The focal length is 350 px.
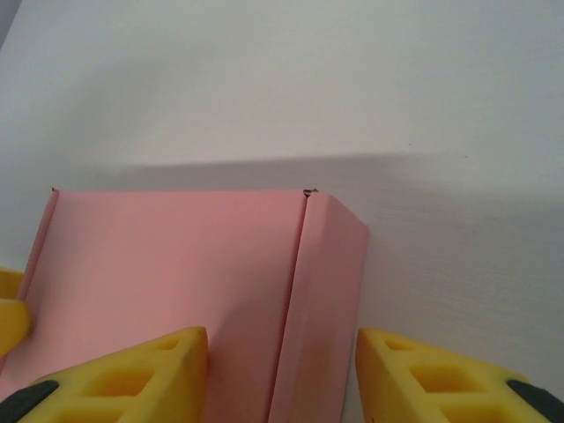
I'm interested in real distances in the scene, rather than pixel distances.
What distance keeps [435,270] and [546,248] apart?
0.029m

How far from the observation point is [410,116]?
125 mm

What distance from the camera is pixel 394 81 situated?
5.25 inches

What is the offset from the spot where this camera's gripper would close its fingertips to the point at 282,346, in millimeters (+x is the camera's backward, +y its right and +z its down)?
(9, -1, -2)

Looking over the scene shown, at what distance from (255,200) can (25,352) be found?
0.412 feet

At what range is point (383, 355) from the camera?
0.074 metres

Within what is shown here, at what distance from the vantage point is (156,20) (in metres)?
0.259

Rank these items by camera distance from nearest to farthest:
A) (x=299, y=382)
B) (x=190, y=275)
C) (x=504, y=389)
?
(x=504, y=389) < (x=299, y=382) < (x=190, y=275)

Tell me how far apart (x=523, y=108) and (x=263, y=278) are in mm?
95

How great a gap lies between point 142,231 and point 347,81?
10.2 centimetres

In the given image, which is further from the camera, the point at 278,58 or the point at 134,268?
the point at 278,58

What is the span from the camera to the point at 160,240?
117mm

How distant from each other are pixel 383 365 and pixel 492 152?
0.076 meters

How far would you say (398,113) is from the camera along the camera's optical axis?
12.9 cm

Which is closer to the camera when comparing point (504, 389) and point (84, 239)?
point (504, 389)

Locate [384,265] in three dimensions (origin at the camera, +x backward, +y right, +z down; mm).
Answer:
(-116, 34, 18)

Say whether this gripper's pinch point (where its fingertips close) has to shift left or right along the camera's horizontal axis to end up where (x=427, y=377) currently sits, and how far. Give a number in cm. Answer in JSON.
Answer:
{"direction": "right", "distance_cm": 2.9}

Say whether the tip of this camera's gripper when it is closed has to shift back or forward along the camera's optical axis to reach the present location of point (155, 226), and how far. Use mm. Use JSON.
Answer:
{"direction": "forward", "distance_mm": 27}

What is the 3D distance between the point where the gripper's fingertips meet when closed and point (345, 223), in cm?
3.7

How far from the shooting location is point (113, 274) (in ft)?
0.414

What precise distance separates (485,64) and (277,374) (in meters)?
0.118

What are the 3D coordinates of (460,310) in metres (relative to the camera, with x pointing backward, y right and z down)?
(-0.100, 0.052, 0.029)

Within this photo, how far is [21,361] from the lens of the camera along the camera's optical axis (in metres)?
0.142

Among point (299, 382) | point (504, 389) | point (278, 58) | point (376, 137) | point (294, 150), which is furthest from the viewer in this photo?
point (278, 58)

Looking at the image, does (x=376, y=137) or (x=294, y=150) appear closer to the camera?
(x=376, y=137)

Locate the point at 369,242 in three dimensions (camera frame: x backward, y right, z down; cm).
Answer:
(-12.1, 3.0, 1.1)

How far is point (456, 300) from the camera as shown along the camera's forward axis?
0.332 ft
